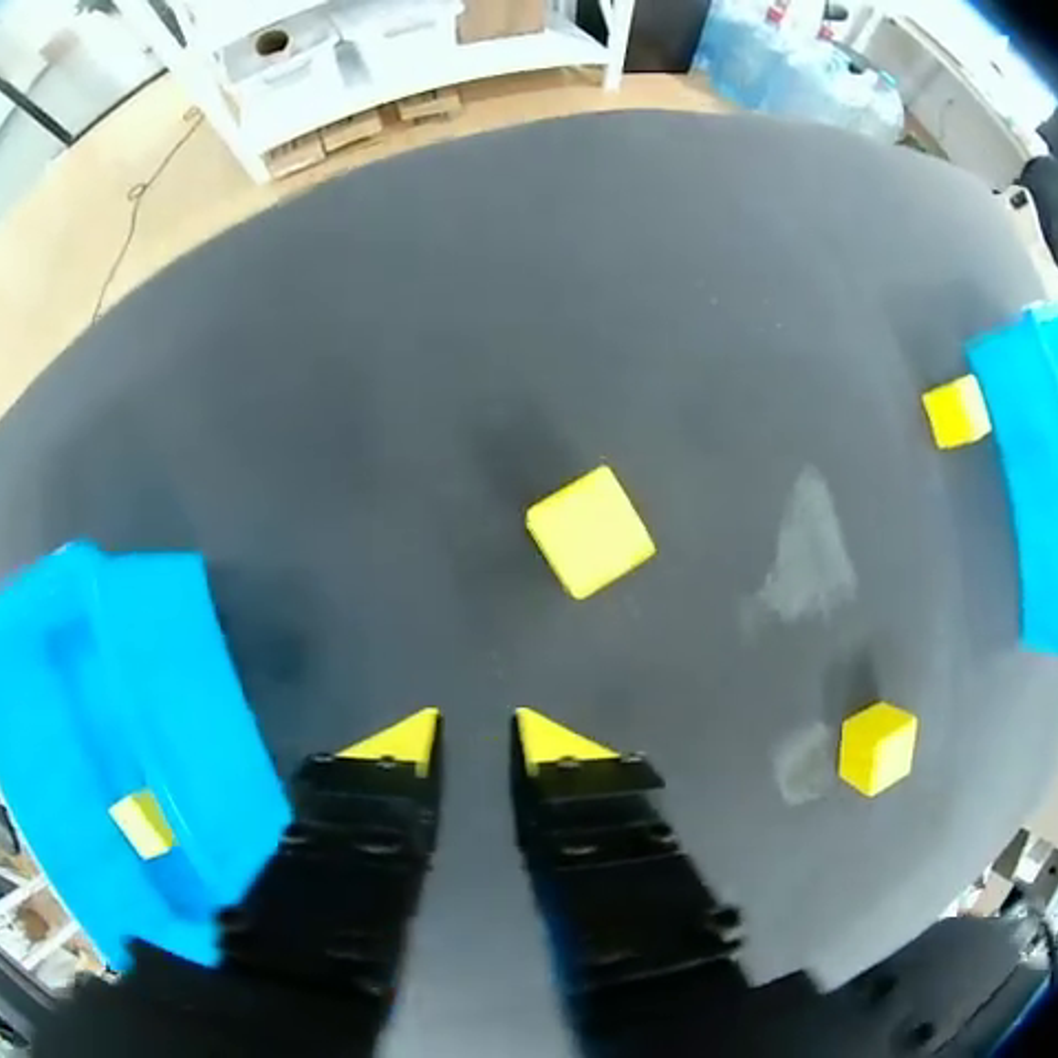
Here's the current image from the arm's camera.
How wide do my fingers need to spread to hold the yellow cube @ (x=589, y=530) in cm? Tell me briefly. The yellow cube @ (x=589, y=530): about 3.1 cm.
